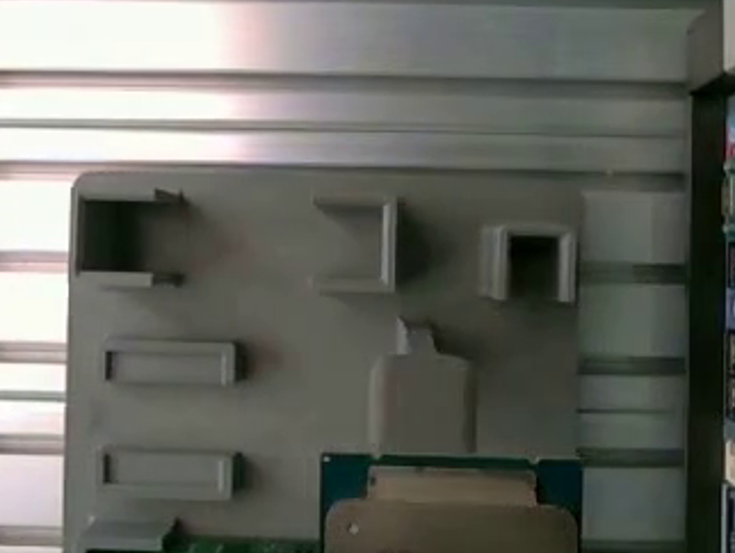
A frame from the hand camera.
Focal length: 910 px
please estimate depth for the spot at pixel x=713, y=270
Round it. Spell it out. Thirty-seven centimetres
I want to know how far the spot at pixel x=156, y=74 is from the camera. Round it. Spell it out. Forty centimetres
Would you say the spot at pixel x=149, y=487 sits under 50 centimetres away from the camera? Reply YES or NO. YES
